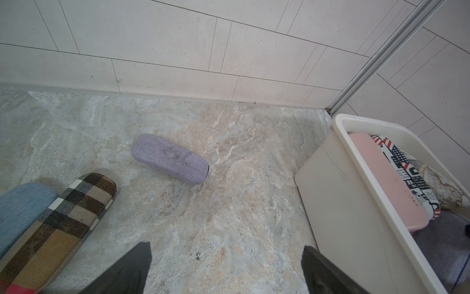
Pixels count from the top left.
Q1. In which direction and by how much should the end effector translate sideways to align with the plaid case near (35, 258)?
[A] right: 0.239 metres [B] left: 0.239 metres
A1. B

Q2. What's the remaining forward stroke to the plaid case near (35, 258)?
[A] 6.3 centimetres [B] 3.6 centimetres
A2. A

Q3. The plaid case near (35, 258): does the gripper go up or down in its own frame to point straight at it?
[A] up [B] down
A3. B

